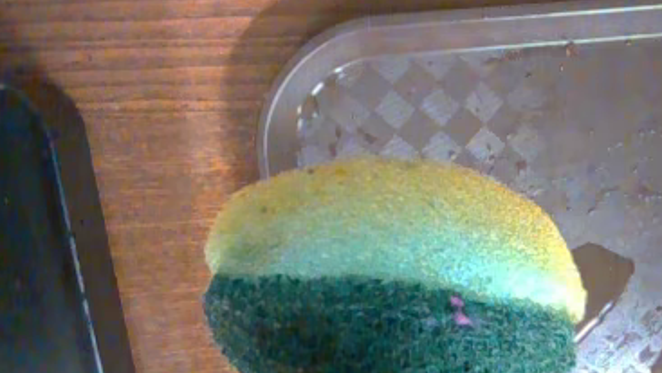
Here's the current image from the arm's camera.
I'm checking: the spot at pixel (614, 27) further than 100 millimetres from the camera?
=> yes
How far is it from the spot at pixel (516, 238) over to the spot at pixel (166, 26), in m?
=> About 0.188 metres apart.
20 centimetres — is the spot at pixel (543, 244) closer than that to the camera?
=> yes
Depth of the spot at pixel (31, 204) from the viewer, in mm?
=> It's about 225 millimetres away.
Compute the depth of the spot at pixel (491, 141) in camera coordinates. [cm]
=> Around 23.4 centimetres.
